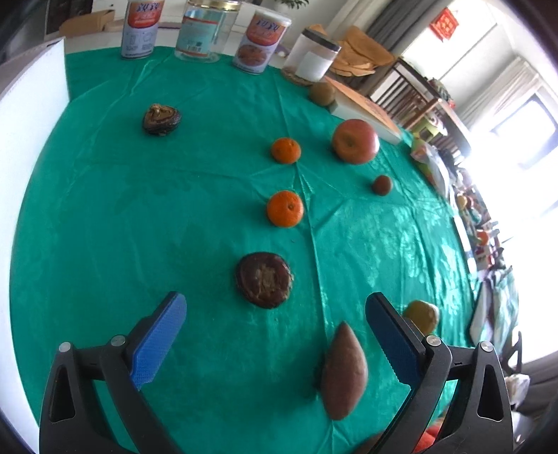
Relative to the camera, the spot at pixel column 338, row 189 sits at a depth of 11 inches.
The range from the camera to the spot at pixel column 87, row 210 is 5 inches.
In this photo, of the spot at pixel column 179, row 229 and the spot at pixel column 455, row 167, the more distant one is the spot at pixel column 455, row 167.
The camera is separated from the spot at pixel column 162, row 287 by 5 inches.
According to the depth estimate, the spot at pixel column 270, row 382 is 6 inches from the camera.
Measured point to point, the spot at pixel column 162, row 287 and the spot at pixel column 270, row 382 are 4 inches apart.
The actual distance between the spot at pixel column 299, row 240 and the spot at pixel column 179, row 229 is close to 4 inches.
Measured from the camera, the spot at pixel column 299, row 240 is 8 inches away.
